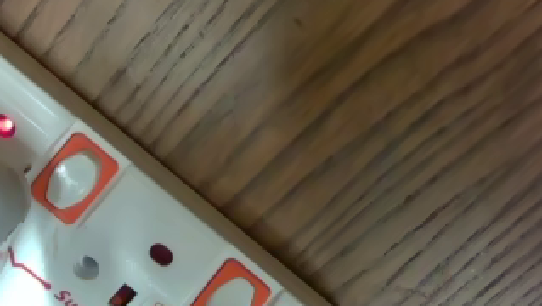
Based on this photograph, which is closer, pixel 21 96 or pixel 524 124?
pixel 21 96

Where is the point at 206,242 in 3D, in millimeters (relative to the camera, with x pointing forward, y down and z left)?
(150, 24, 18)

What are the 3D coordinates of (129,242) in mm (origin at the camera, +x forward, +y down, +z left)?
(145, 24, 38)

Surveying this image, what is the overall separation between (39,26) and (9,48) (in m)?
0.013

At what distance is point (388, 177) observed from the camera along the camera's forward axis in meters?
0.168

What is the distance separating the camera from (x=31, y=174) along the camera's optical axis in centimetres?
13.9

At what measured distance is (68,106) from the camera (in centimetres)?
14.5

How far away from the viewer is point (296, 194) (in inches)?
6.63

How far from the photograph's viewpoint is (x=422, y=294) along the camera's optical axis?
177 mm

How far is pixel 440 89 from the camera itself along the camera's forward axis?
163mm

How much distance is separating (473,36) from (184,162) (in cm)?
8.7

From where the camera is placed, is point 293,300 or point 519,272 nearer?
point 293,300

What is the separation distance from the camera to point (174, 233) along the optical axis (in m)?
0.148

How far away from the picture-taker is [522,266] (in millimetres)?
175

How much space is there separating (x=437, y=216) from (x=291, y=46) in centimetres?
6.6

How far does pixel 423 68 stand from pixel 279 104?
0.132 ft

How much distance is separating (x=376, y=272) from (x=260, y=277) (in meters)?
0.041

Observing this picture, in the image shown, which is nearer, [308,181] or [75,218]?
[75,218]

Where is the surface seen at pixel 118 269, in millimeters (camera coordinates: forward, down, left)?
(146, 32, 42)

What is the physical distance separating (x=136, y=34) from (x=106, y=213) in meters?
0.053

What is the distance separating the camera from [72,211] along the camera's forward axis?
0.142 m
